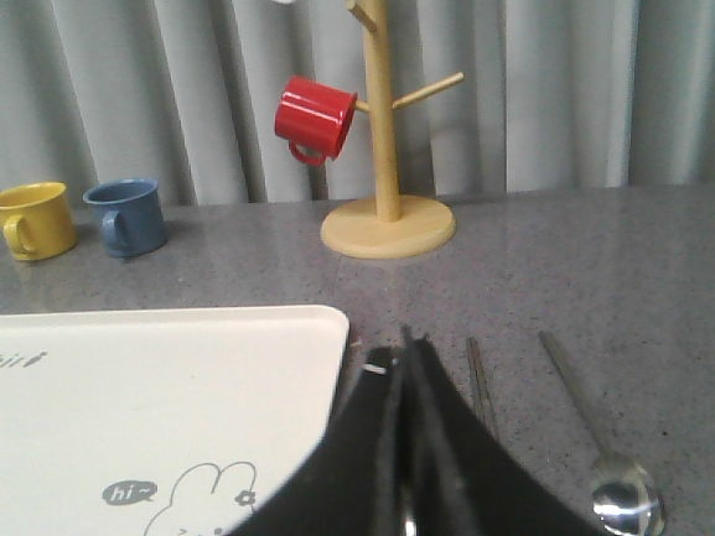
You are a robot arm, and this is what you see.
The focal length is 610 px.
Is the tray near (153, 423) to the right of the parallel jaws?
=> No.
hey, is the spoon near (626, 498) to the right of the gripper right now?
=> Yes.
